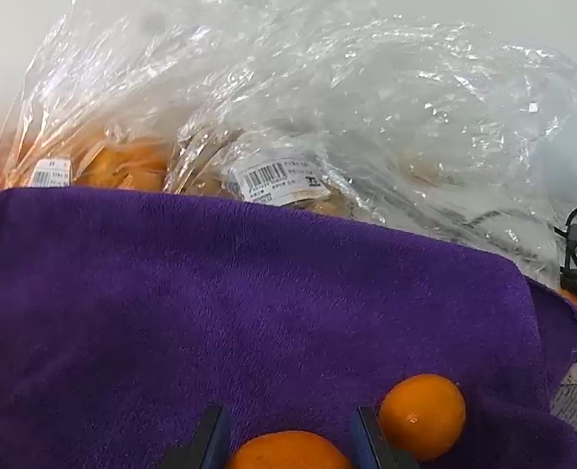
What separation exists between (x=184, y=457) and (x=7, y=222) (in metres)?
0.22

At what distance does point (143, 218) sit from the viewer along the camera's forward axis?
0.656 ft

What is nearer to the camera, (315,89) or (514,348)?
(514,348)

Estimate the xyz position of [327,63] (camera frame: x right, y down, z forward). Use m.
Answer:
(0.025, -0.117, 0.239)

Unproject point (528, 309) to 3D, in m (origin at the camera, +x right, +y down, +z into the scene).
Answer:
(0.103, 0.027, 0.139)

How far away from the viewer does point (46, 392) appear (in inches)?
5.32

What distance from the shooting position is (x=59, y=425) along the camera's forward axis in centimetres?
12.4

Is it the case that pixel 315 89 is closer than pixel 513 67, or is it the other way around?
pixel 513 67

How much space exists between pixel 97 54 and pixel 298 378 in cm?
28.0

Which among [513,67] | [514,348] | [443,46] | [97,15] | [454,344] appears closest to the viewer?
[514,348]

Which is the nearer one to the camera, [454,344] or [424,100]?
[454,344]

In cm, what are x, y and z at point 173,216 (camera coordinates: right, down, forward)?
(-6.0, -1.1, 19.6)

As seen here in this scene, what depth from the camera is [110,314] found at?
0.17m

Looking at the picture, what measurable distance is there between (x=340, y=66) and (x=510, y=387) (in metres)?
0.21

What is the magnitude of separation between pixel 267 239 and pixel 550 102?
0.22 meters

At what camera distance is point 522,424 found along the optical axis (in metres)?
0.10

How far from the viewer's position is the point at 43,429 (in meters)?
0.12

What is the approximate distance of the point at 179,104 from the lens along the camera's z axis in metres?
0.27

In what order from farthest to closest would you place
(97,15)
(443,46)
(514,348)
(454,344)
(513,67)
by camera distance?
(97,15)
(443,46)
(513,67)
(454,344)
(514,348)

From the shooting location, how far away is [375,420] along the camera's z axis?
3.77 inches

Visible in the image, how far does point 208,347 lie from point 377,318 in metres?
0.08

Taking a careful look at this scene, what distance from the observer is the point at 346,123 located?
0.24 metres

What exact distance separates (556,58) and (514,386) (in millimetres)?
180
